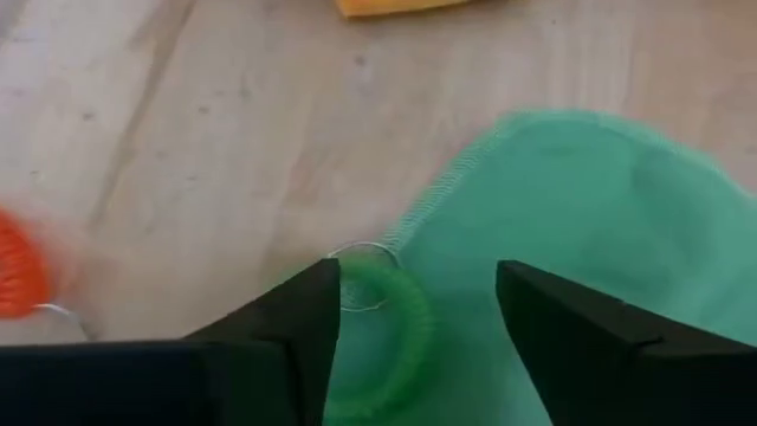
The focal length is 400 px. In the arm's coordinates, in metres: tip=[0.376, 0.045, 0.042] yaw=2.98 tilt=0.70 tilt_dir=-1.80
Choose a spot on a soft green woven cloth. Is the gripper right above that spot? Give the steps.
Soft green woven cloth: at (574, 195)
Spot straight below the gripper: (410, 287)
Gap right in the picture ≈ 0.054 m
Gap up in the picture ≈ 0.029 m
Picture right, in the arm's axes = (cos(yaw), sin(yaw)) = (cos(2.98), sin(2.98)) = (-0.987, 0.161)
Picture up, in the arm's axes = (-sin(yaw), cos(yaw)) = (-0.161, -0.987)
Move = gap right × picture right + gap up × picture up = 0.054 × (-0.987, 0.161) + 0.029 × (-0.161, -0.987) = (-0.058, -0.020) m
New position = tip + move = (0.376, 0.045) + (-0.058, -0.020) = (0.318, 0.025) m
Distance to move = √((-0.058)² + (-0.020)²) = 0.061 m
Lined up (within 0.02 m)? 0.061 ≥ 0.02, so no
